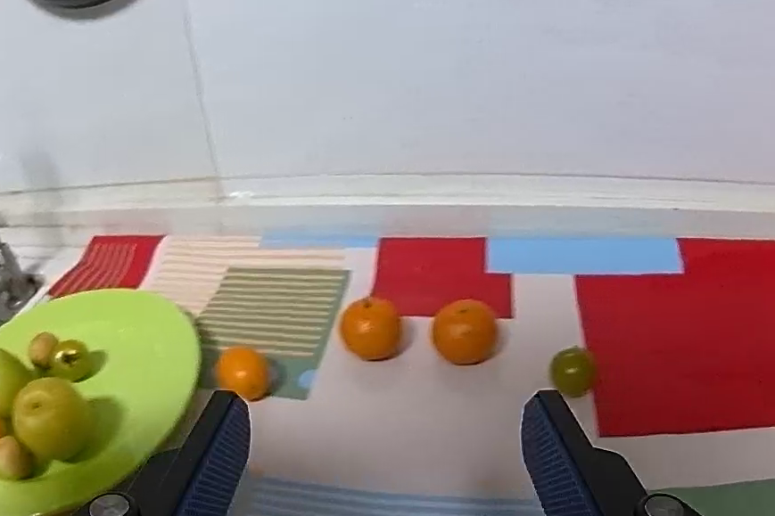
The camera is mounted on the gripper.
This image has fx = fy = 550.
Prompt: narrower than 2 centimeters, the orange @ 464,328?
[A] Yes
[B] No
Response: [B] No

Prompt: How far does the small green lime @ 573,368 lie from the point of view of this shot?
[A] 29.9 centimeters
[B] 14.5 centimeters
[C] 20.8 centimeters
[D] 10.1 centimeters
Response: [A] 29.9 centimeters

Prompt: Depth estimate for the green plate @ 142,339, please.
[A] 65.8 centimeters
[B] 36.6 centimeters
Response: [B] 36.6 centimeters

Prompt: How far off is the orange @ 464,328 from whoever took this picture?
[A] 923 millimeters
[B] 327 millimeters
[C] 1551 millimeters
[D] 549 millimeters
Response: [B] 327 millimeters

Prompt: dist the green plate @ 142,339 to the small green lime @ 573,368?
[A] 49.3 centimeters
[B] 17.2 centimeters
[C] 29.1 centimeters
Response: [C] 29.1 centimeters

